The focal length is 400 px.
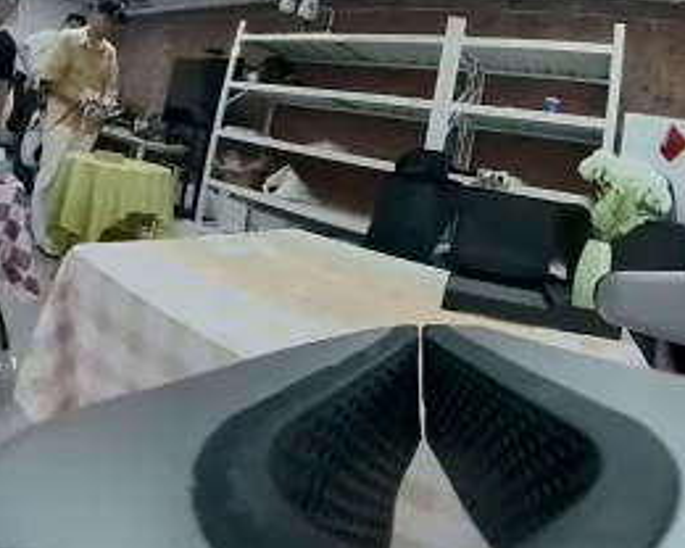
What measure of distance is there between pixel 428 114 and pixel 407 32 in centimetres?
90.8

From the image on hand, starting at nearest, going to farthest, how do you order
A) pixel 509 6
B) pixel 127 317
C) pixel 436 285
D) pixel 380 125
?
pixel 127 317
pixel 436 285
pixel 509 6
pixel 380 125

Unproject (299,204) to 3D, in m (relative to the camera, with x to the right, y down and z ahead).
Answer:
(-0.325, -0.496, 2.923)

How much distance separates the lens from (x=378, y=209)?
208.3cm

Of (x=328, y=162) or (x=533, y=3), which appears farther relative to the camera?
(x=328, y=162)

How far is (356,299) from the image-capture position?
647 millimetres

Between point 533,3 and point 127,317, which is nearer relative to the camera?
point 127,317

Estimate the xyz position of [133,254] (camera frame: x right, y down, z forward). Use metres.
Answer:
(-0.331, -0.016, 0.626)

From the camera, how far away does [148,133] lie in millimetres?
4109

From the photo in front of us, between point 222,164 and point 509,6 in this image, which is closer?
point 509,6

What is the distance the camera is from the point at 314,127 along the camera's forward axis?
11.050ft

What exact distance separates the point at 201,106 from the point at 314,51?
135.2cm

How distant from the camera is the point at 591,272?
606mm

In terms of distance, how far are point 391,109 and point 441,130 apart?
26.58 inches

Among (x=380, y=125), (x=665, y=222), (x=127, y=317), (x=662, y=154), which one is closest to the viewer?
(x=127, y=317)

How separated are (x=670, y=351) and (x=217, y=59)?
4.090 m

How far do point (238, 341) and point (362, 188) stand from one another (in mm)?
2817

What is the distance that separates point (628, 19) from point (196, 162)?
3.993 m

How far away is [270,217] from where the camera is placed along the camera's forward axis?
12.067 feet

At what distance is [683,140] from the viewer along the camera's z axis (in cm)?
146.6

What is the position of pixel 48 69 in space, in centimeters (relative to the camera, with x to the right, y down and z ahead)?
(-184.7, -106.6, 198.8)

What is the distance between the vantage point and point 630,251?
1.174m

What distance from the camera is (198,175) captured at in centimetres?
386.4
